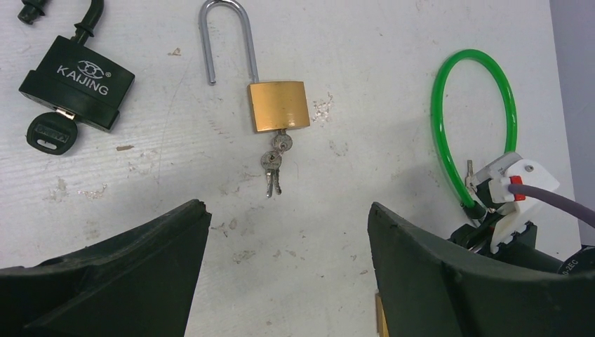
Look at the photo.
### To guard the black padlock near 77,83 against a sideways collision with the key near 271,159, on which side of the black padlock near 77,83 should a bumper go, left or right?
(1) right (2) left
(1)

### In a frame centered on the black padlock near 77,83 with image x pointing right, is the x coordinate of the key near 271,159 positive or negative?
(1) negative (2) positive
(2)

